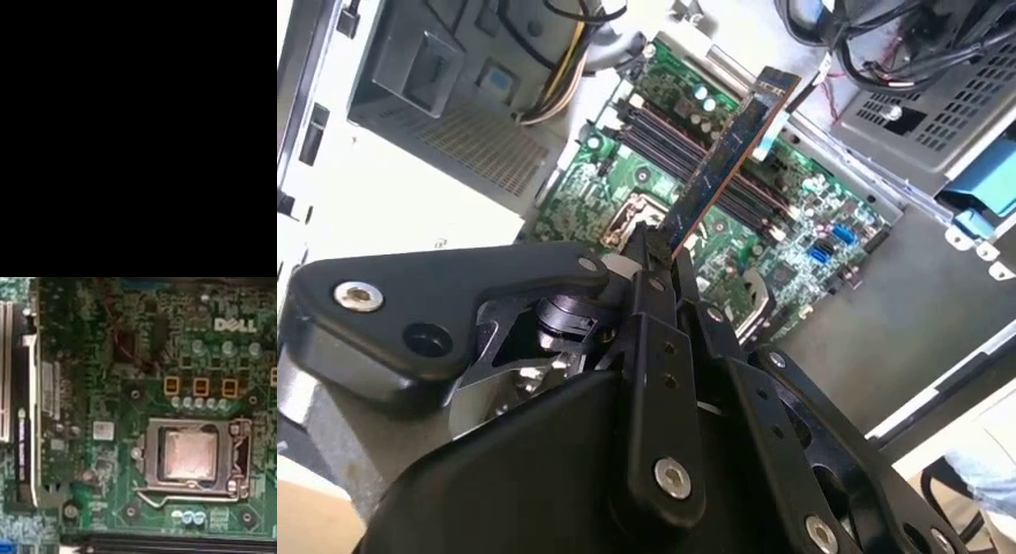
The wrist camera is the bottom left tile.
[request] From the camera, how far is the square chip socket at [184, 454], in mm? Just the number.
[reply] 356
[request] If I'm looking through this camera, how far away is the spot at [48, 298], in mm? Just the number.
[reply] 321
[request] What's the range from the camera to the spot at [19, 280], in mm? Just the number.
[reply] 390
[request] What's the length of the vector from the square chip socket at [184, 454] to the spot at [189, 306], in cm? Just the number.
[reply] 9.4
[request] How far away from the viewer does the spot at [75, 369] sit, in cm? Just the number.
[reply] 35.6
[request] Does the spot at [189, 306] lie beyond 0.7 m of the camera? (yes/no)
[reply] No
